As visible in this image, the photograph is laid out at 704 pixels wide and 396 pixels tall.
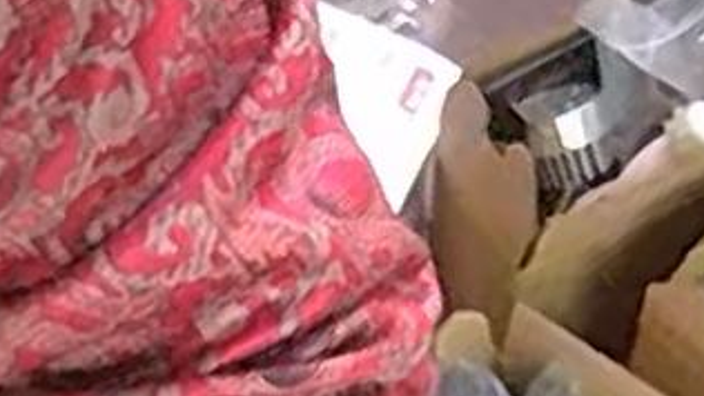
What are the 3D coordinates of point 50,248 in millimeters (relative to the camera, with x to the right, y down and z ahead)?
(-48, 8, 232)

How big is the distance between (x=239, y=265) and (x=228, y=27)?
0.040 m

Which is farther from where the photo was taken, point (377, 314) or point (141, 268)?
point (377, 314)

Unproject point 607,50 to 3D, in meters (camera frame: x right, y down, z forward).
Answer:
(0.130, -0.075, 0.730)

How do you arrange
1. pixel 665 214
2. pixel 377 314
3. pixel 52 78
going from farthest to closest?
pixel 665 214 → pixel 377 314 → pixel 52 78

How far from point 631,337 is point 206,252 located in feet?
1.586

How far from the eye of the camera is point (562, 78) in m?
0.755

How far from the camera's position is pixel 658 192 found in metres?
0.714

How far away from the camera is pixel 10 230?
0.750ft

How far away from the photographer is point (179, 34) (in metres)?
0.230

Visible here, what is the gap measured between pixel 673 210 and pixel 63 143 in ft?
1.720

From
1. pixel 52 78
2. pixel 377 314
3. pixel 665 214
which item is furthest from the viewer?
pixel 665 214

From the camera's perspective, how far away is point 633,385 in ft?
2.087

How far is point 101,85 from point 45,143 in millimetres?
14

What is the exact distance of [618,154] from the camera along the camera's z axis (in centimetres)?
75.8

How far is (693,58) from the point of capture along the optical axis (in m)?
0.708

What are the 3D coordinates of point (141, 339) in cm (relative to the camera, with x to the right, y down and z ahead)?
(-3.7, 2.5, 25.6)

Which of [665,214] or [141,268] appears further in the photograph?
[665,214]

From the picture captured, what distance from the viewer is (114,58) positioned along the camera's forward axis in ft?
0.717

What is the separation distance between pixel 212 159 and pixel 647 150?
51.9 centimetres

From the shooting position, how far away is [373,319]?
0.263 meters

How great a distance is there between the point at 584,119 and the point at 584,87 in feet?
0.053
